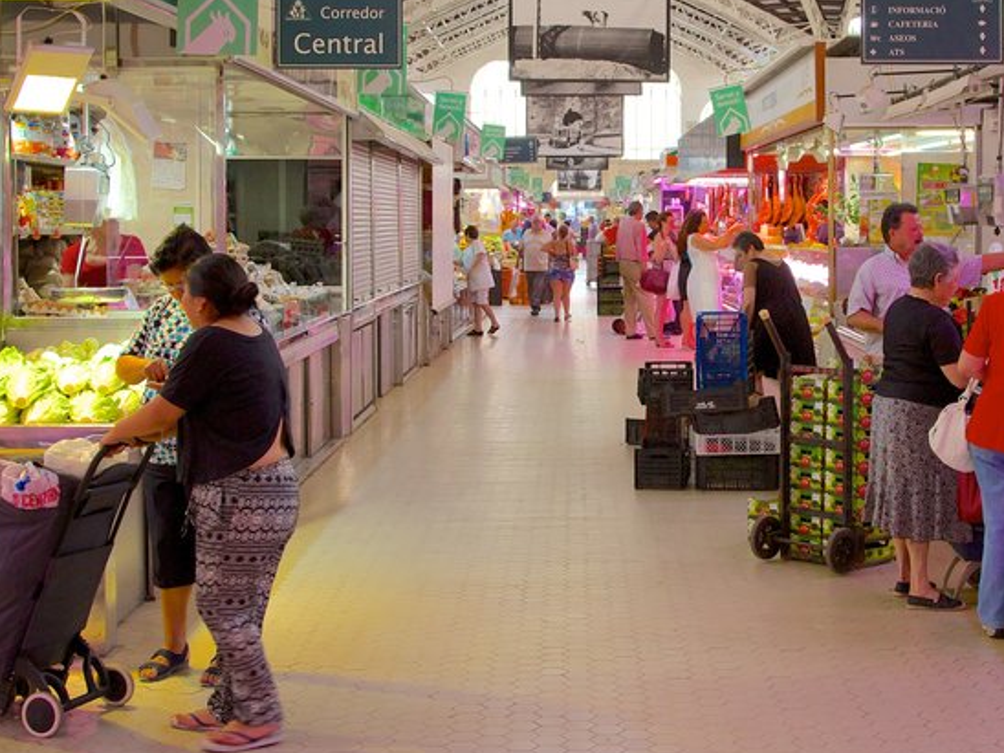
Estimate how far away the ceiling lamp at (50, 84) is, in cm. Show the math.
Edges: (7, 109), (93, 50)
Physical size ≈ 41.0 cm
Size in pixels = √((93 − 7)² + (109 − 50)²) = 104 px
Focal length ≈ 1400 px
Distance = focal length × physical size / size in pixels = 1400 × 41.0 / 104 = 551.9 cm
